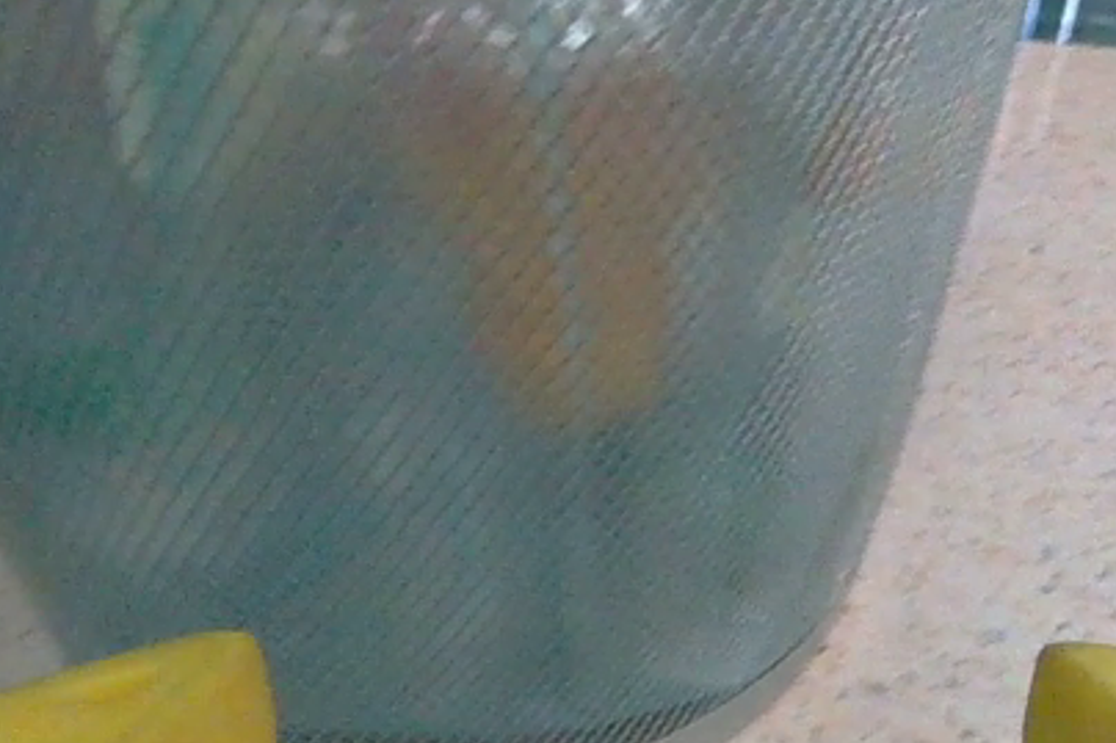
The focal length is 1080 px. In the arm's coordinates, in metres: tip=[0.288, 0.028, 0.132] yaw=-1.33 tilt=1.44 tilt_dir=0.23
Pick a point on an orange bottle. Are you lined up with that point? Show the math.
Orange bottle: pixel (553, 258)
Going straight down, the gripper lands: below the image
Error right in the image ≈ -0.011 m
Error up in the image ≈ 0.055 m
Image right, in the arm's axes = (cos(yaw), sin(yaw)) = (cos(-1.33), sin(-1.33)) = (0.238, -0.971)
Image up, in the arm's axes = (-sin(yaw), cos(yaw)) = (0.971, 0.238)
Move = error right × image right + error up × image up = -0.011 × (0.238, -0.971) + 0.055 × (0.971, 0.238) = (0.051, 0.024) m
Target = tip + move = (0.288, 0.028) + (0.051, 0.024) = (0.339, 0.052) m
Length of the move = √(0.051² + 0.024²) = 0.056 m
Lined up (within 0.02 m)? 0.056 ≥ 0.02, so no
